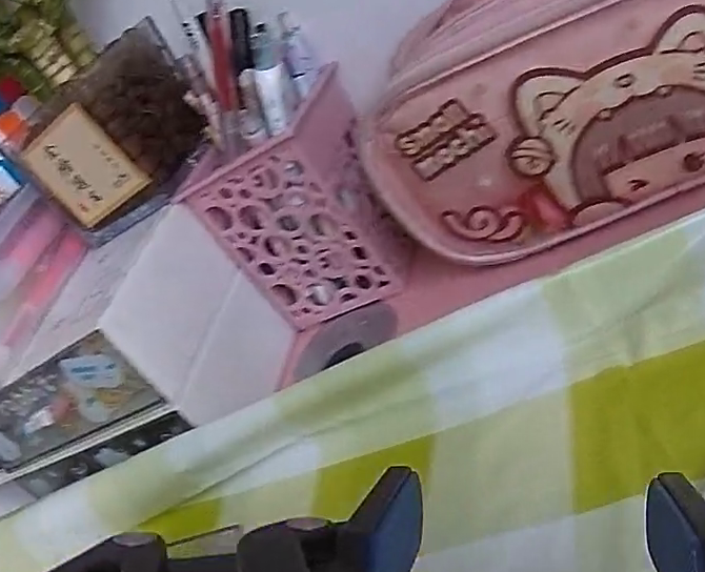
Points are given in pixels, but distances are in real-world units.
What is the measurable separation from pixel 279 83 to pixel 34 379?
168mm

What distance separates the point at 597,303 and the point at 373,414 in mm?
95

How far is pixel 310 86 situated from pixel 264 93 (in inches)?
1.69

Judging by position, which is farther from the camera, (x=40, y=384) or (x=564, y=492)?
(x=40, y=384)

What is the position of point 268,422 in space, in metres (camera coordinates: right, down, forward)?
(-0.034, 0.053, 0.304)

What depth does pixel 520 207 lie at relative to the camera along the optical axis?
30.8cm

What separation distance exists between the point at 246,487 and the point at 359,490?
2.35 inches

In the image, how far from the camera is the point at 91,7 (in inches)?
14.98

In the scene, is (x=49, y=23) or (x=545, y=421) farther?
(x=49, y=23)

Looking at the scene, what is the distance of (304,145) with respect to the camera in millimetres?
344

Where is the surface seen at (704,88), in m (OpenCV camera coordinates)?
(0.125, -0.073, 0.258)

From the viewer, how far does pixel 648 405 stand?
0.230 meters

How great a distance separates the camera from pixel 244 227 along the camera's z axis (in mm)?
372

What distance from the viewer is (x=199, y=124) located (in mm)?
401

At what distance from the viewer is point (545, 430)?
0.821 ft

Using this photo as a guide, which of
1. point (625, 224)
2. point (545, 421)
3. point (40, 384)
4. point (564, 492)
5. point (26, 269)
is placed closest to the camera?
point (564, 492)

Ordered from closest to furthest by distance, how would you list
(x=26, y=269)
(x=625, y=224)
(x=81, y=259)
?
1. (x=625, y=224)
2. (x=26, y=269)
3. (x=81, y=259)

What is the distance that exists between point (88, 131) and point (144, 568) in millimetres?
301

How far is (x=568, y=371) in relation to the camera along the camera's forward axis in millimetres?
263

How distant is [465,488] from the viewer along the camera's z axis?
0.836ft

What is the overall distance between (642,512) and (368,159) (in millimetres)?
172

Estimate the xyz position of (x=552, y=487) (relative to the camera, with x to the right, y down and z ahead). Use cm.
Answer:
(6.1, 6.3, 23.2)

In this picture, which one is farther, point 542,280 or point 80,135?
point 80,135
